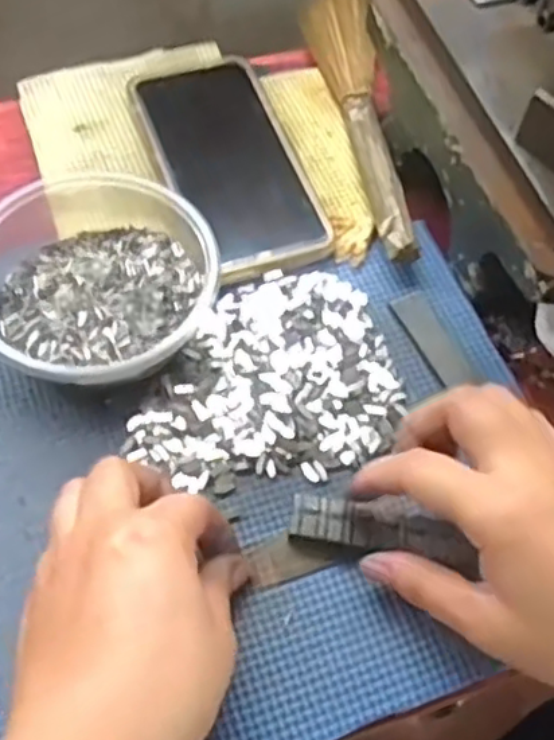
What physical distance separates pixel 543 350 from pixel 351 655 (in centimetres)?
17.8

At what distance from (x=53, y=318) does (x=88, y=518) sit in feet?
0.39

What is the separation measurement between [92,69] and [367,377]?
0.27 meters

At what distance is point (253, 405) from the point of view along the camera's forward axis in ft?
1.23

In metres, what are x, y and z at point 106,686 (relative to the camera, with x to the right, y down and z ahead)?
(-0.052, 0.097, 0.241)

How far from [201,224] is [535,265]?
15.4 centimetres

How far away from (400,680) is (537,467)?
105 mm

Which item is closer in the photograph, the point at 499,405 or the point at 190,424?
the point at 499,405

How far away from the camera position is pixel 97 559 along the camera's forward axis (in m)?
0.27

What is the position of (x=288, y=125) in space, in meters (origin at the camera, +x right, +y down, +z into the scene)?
(0.007, -0.147, 0.484)

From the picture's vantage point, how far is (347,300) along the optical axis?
1.358 feet

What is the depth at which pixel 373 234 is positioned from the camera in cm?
43.1

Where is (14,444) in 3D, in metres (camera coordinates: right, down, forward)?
(-0.121, 0.035, 0.366)

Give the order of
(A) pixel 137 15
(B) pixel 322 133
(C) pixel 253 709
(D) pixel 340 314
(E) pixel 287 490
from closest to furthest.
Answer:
(C) pixel 253 709 → (E) pixel 287 490 → (D) pixel 340 314 → (B) pixel 322 133 → (A) pixel 137 15

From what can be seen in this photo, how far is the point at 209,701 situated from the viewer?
10.46 inches

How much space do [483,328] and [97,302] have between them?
197 mm

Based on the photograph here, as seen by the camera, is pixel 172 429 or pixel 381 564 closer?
pixel 381 564

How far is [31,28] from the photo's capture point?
638 mm

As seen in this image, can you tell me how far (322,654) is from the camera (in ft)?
1.08

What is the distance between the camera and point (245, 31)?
655mm

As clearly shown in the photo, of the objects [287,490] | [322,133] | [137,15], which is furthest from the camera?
[137,15]

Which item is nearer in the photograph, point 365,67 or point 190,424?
point 190,424

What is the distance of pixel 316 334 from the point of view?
1.306 feet
